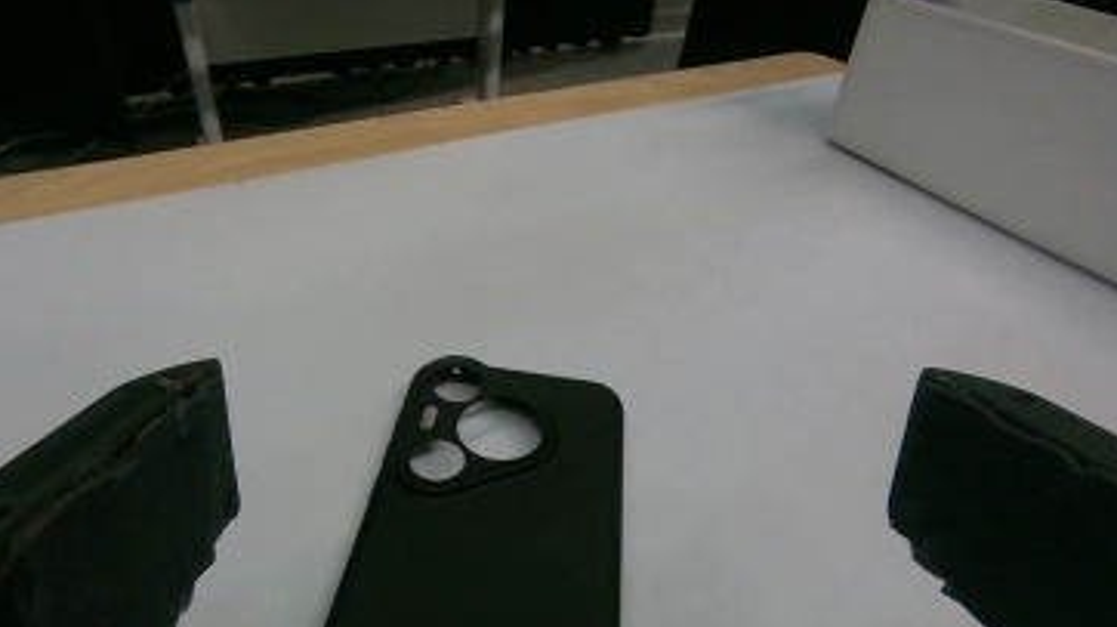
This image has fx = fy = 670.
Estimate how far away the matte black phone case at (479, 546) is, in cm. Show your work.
Actual size ≈ 7.6 cm
Edges: (356, 544), (618, 549)
Size in pixels = √((618 - 356)² + (549 - 544)²) = 262 px
Depth = focal length × actual size / size in pixels = 670 × 7.6 / 262 = 19.4 cm
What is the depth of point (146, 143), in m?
1.731
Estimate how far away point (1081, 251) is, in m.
0.346
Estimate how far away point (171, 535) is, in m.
0.076
